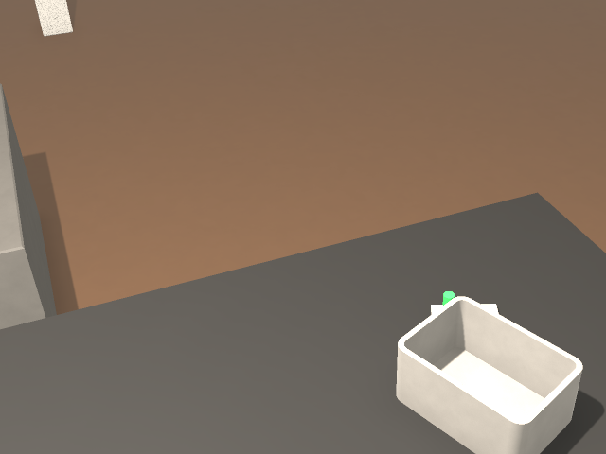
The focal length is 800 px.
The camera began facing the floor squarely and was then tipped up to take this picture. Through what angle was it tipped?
about 55°
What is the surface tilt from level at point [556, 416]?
about 90°
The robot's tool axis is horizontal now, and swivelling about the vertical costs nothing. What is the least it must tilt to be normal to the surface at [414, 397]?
about 0°
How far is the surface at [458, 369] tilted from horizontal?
about 0°
